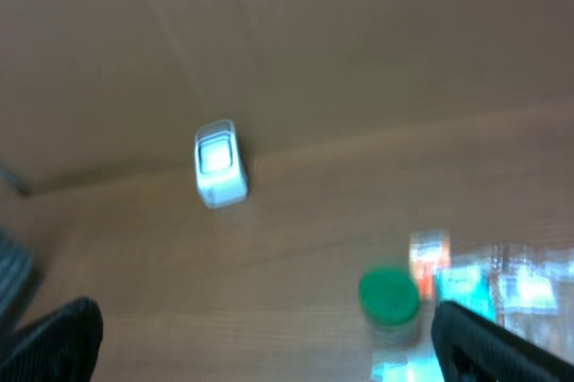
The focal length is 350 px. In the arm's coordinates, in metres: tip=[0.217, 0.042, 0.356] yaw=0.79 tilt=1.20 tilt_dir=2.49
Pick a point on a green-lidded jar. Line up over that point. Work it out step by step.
Green-lidded jar: pixel (389, 292)
Going straight down, the gripper lands: below the image
Error right in the image ≈ 0.042 m
Error up in the image ≈ 0.136 m
Image right, in the arm's axes = (cos(yaw), sin(yaw)) = (cos(0.79), sin(0.79)) = (0.704, 0.710)
Image up, in the arm's axes = (-sin(yaw), cos(yaw)) = (-0.710, 0.704)
Move = error right * image right + error up * image up = 0.042 * (0.704, 0.710) + 0.136 * (-0.710, 0.704) = (-0.067, 0.126) m
Target = tip + move = (0.217, 0.042) + (-0.067, 0.126) = (0.150, 0.168) m
Length of the move = sqrt((-0.067)^2 + 0.126^2) = 0.143 m
Already lined up (within 0.02 m)? 0.143 >= 0.02, so no
